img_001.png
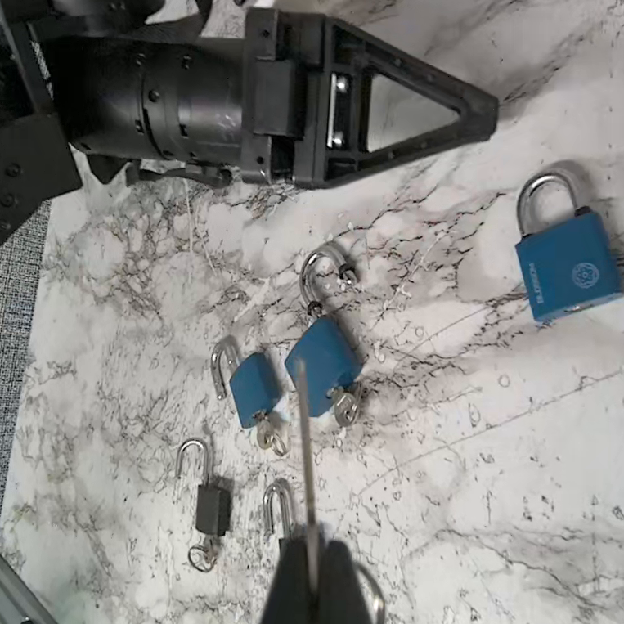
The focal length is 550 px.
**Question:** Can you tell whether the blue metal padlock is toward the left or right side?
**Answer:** Right

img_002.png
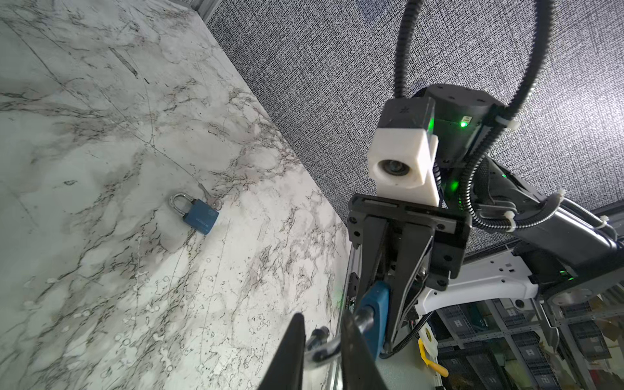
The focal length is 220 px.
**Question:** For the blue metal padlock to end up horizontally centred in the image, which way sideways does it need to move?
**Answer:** Right

